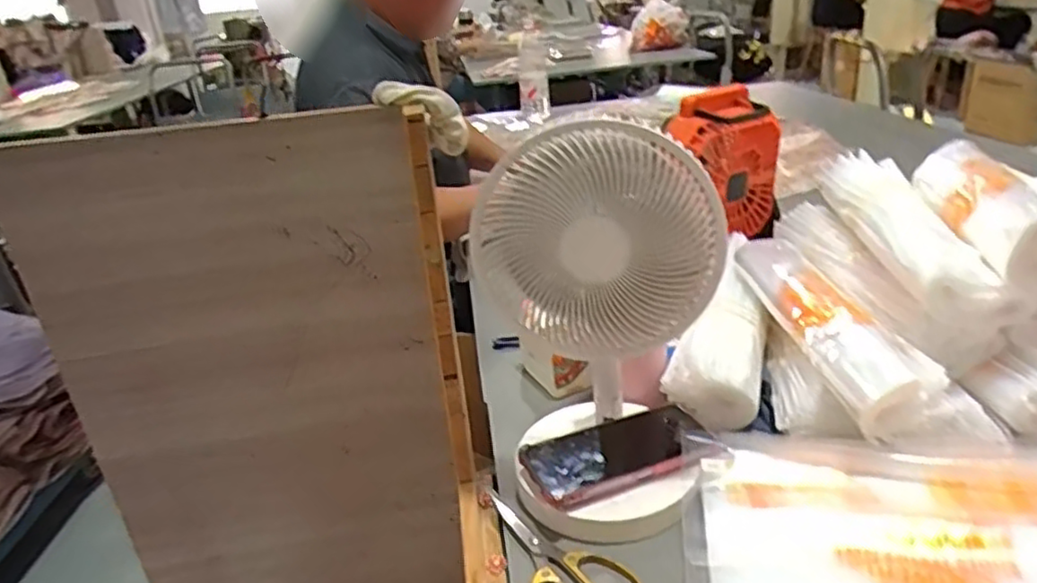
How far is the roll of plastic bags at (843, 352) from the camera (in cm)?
68.9
